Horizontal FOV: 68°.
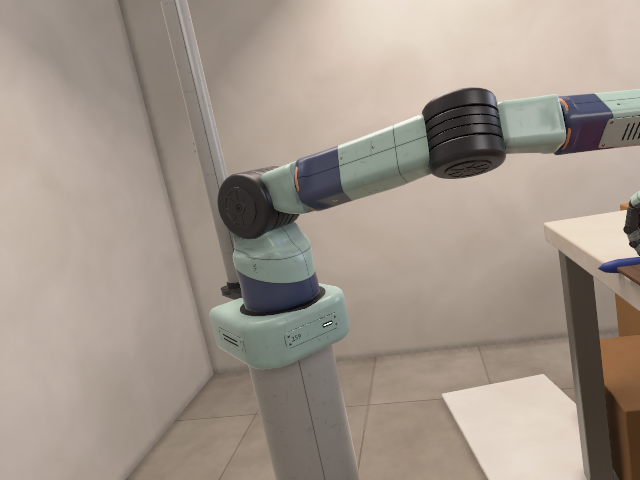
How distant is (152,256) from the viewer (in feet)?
7.262

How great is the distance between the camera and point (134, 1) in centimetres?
226.0

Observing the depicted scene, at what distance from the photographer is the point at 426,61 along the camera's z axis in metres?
2.078

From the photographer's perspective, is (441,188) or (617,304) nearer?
(617,304)

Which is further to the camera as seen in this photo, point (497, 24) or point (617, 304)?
point (497, 24)

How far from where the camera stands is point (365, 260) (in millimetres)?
2315

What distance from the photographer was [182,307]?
240.0 centimetres

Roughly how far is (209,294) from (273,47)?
4.171 feet

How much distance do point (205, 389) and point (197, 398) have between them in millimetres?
87

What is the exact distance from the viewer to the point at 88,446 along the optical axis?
5.413 feet

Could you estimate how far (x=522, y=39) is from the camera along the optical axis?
1992 millimetres

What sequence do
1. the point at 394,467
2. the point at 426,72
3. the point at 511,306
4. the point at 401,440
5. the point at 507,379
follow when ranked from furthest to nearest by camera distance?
the point at 511,306, the point at 426,72, the point at 507,379, the point at 401,440, the point at 394,467

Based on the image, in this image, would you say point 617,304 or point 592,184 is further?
point 592,184

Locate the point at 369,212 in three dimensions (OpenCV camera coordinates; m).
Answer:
(0.235, -0.131, 2.262)

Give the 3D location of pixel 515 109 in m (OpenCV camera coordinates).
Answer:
(0.255, -0.170, 0.621)

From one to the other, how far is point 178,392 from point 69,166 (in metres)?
1.131

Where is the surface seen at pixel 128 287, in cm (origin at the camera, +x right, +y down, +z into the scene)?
(-80.7, 20.0, 200.4)

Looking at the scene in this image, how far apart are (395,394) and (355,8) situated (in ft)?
5.513

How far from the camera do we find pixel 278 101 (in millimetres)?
2233

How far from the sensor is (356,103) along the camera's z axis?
7.118 feet

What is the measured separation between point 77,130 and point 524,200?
6.211 feet

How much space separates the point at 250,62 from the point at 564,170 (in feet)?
4.893

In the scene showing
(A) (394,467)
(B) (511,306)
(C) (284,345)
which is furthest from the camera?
(B) (511,306)
